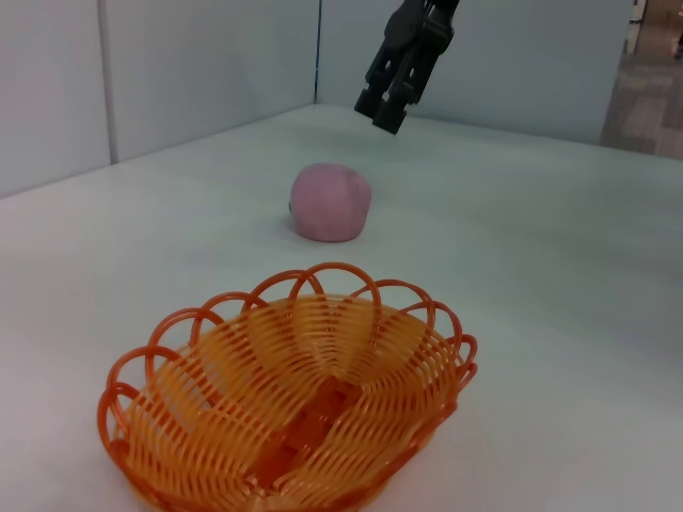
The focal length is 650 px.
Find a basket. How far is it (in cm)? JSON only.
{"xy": [290, 408], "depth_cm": 27.4}
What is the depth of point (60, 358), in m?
0.31
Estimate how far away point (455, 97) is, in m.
0.79
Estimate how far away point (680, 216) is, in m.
0.54
